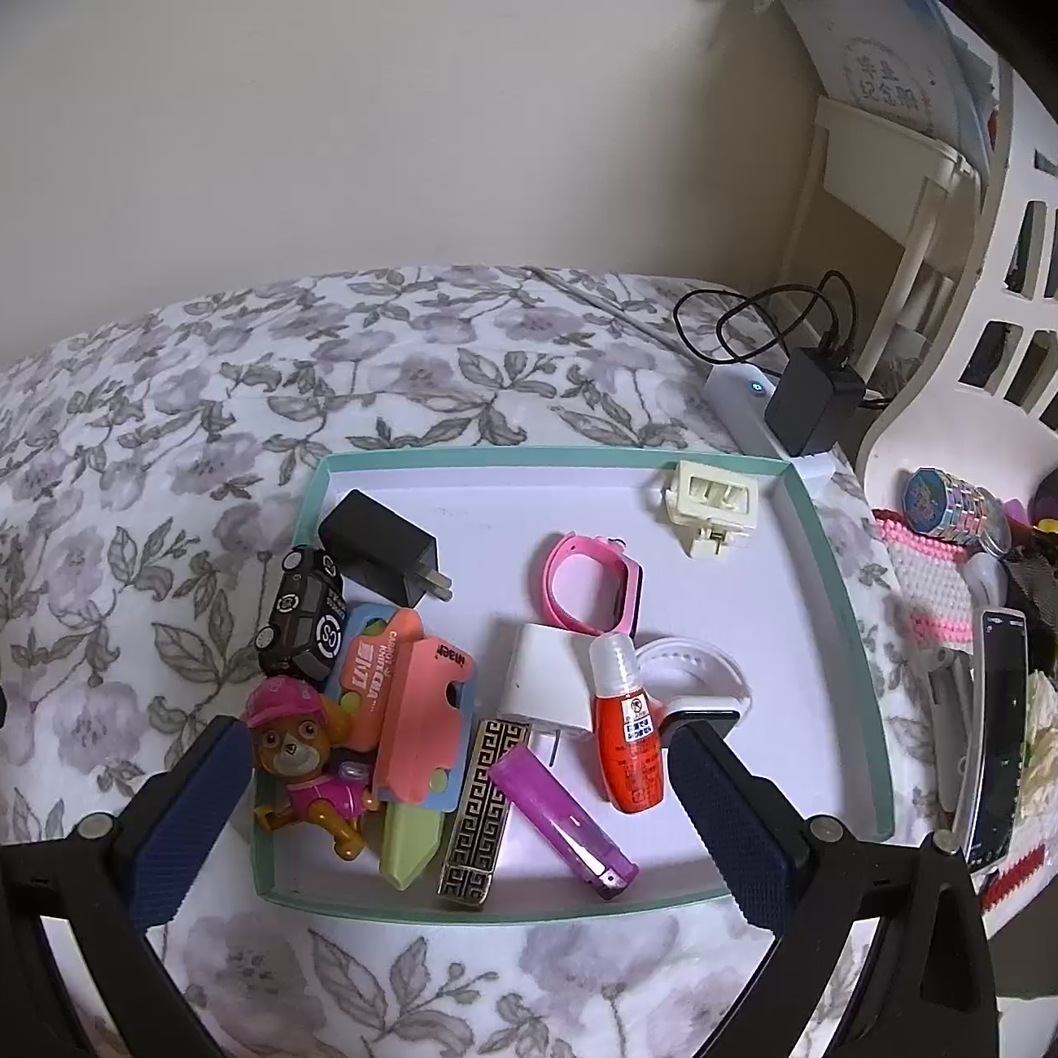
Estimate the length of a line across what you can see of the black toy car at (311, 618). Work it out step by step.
Real size ~ 3.4 cm
Opposite edges: (273, 604), (344, 630)
Size in pixels = sqrt((344 - 273)**2 + (630 - 604)**2) = 76 px
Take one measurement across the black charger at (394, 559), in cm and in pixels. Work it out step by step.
Real size ~ 7.1 cm
Opposite edges: (325, 517), (451, 595)
Size in pixels = sqrt((451 - 325)**2 + (595 - 517)**2) = 148 px
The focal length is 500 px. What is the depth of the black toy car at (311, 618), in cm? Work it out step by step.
Distance = focal length * real size / size in pixels = 500 * 3.4 / 76 = 22.4 cm
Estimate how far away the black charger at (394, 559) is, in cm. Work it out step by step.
Distance = focal length * real size / size in pixels = 500 * 7.1 / 148 = 24.0 cm
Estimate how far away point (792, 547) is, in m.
0.258
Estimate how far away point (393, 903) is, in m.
0.180
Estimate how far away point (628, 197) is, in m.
0.401
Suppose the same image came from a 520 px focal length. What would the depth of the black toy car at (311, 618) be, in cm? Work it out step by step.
Distance = focal length * real size / size in pixels = 520 * 3.4 / 76 = 23.3 cm
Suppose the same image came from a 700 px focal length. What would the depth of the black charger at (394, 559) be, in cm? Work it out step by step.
Distance = focal length * real size / size in pixels = 700 * 7.1 / 148 = 33.6 cm
